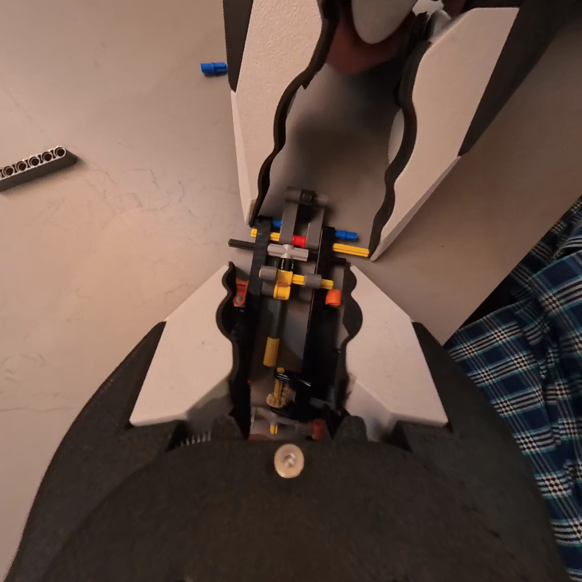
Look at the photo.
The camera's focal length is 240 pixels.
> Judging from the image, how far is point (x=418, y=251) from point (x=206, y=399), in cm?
14.7 centimeters
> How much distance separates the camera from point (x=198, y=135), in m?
0.156 meters
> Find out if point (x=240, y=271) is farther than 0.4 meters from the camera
no
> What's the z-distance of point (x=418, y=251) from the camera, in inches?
6.1 inches
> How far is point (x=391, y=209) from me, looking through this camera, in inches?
4.8 inches
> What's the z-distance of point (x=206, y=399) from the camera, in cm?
6.5 centimeters
